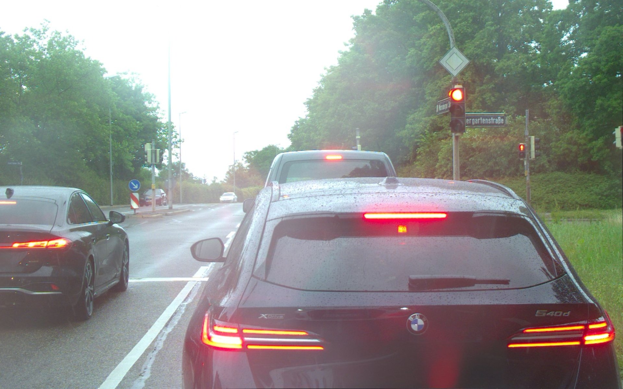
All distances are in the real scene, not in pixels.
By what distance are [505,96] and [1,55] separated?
1394 inches

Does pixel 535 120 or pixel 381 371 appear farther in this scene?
pixel 535 120

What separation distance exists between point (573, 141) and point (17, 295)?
136ft

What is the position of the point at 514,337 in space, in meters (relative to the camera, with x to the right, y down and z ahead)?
(0.77, 0.55, 4.18)

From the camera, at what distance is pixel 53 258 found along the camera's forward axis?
1115cm

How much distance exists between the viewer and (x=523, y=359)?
13.6 ft

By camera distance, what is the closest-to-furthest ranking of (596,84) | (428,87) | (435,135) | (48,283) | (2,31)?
(48,283)
(596,84)
(435,135)
(428,87)
(2,31)

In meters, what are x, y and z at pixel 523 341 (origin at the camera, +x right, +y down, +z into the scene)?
(0.80, 0.56, 4.15)

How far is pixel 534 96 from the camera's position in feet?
204

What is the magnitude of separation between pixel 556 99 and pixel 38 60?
111 feet

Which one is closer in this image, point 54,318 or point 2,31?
point 54,318

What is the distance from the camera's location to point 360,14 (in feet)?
239

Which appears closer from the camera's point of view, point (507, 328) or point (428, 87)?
point (507, 328)

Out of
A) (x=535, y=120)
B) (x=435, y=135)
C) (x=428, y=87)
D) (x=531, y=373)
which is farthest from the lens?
(x=428, y=87)

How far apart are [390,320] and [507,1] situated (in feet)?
193

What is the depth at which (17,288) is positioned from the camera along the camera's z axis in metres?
11.0

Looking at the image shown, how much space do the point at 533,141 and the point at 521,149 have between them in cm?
71

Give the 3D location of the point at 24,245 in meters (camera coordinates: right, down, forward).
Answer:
(-2.84, 0.54, 11.07)

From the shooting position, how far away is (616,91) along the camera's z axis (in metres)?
50.3

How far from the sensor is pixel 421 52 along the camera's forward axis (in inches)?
2424

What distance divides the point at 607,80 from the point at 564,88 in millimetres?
9744

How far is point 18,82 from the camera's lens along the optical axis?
236 feet

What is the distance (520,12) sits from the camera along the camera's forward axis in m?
62.9
